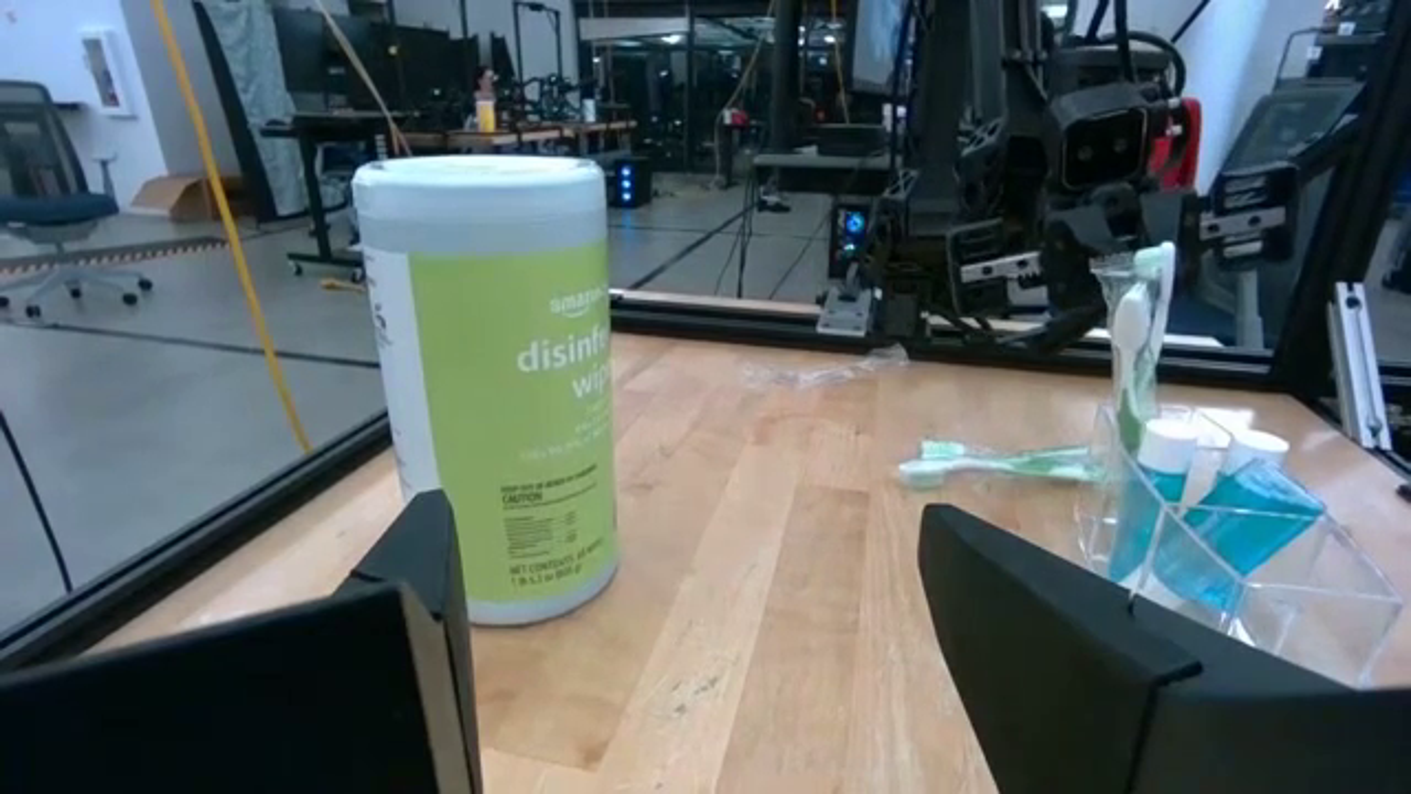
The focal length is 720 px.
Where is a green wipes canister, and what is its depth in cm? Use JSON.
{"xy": [481, 228], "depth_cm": 27.2}
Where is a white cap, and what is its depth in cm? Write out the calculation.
Pixel: (1169, 440)
Opposite edges: (1162, 472), (1174, 419)
Apparent size = sqrt((1174 - 1162)^2 + (472 - 419)^2) = 54 px
Real size ≈ 2.7 cm
Depth = focal length * real size / apparent size = 720 * 2.7 / 54 = 36.0 cm
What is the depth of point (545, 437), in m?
0.316
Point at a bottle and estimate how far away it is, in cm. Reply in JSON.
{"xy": [1154, 486], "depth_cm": 34.8}
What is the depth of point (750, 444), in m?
0.541
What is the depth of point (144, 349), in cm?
314.2
